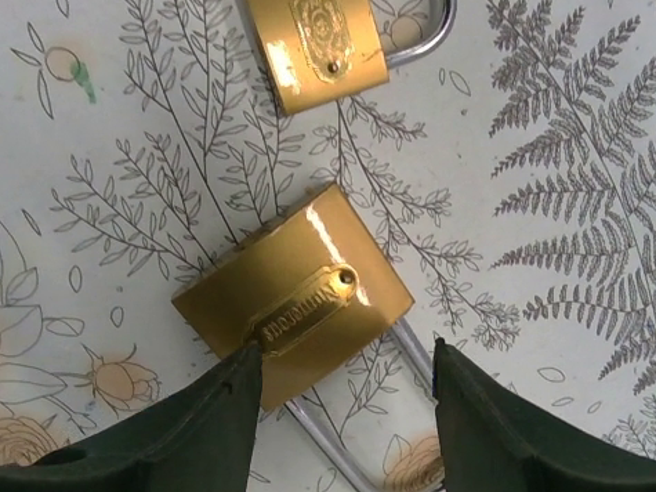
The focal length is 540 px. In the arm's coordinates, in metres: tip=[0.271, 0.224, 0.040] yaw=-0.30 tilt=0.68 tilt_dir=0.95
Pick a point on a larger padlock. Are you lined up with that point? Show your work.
Larger padlock: pixel (310, 289)
Where the gripper would land if it went straight down: (338, 344)
Error right in the image ≈ -0.008 m
Error up in the image ≈ 0.016 m
Image right, in the arm's axes = (cos(yaw), sin(yaw)) = (cos(-0.30), sin(-0.30)) = (0.955, -0.296)
Image up, in the arm's axes = (-sin(yaw), cos(yaw)) = (0.296, 0.955)
Move = error right × image right + error up × image up = -0.008 × (0.955, -0.296) + 0.016 × (0.296, 0.955) = (-0.003, 0.018) m
Target = tip + move = (0.271, 0.224) + (-0.003, 0.018) = (0.268, 0.242) m
Distance to move = √((-0.003)² + 0.018²) = 0.018 m
Lined up (within 0.02 m)? 0.018 < 0.02, so yes
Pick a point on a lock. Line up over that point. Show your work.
Lock: pixel (312, 22)
Where the gripper would land if it went straight down: (338, 344)
Error right in the image ≈ -0.006 m
Error up in the image ≈ 0.086 m
Image right, in the arm's axes = (cos(yaw), sin(yaw)) = (cos(-0.30), sin(-0.30)) = (0.955, -0.296)
Image up, in the arm's axes = (-sin(yaw), cos(yaw)) = (0.296, 0.955)
Move = error right × image right + error up × image up = -0.006 × (0.955, -0.296) + 0.086 × (0.296, 0.955) = (0.020, 0.084) m
Target = tip + move = (0.271, 0.224) + (0.020, 0.084) = (0.291, 0.308) m
Distance to move = √(0.020² + 0.084²) = 0.086 m
Lined up already (within 0.02 m)? 0.086 ≥ 0.02, so no
